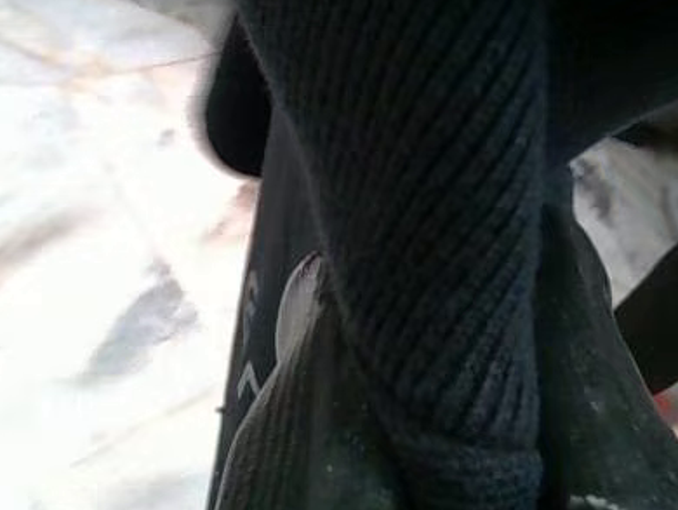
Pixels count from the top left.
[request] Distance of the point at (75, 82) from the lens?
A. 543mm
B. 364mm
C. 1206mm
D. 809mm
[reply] C
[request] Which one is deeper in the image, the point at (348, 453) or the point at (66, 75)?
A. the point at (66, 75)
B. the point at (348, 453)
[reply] A
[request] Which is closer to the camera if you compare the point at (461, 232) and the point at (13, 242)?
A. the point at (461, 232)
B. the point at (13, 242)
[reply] A
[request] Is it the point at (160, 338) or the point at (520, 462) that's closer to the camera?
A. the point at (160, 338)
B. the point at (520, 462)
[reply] B
